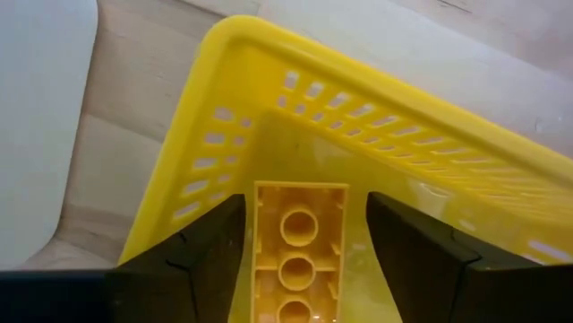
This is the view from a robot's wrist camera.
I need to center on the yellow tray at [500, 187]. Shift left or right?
Right
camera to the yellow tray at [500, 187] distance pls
10.0cm
